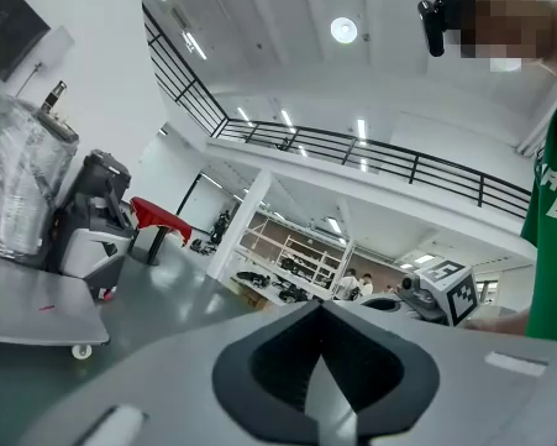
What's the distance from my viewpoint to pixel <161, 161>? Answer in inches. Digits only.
200.2

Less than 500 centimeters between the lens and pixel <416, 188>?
yep

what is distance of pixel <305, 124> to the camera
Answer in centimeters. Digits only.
636.7

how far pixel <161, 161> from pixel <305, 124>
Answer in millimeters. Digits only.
4964

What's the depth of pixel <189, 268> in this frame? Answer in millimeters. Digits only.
3544

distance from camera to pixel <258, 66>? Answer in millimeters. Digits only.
5265

